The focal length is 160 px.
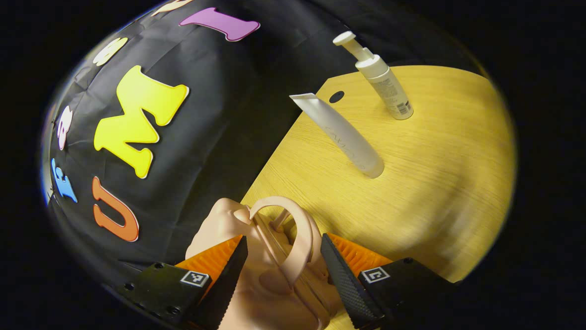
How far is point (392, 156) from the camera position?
224mm

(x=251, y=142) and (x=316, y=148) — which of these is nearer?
(x=316, y=148)

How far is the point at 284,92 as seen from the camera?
0.427 m

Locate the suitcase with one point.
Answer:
(266, 283)

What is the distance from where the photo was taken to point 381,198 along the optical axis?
0.204 metres

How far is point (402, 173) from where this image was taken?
198 millimetres

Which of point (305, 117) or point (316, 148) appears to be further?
point (305, 117)

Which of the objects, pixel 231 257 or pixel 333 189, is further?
pixel 333 189

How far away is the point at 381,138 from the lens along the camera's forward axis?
0.257 m

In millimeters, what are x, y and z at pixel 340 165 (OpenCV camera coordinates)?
(94, 1, 302)

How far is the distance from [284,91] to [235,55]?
20.1 centimetres

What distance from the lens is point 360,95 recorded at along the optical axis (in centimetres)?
35.6

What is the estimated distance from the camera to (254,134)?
0.434 meters

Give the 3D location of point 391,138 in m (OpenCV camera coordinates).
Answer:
(0.176, -0.055, 0.240)

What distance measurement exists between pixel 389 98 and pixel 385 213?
206 mm

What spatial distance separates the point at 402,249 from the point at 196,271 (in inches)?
8.77

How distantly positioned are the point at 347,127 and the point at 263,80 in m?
0.354

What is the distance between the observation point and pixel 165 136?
325mm
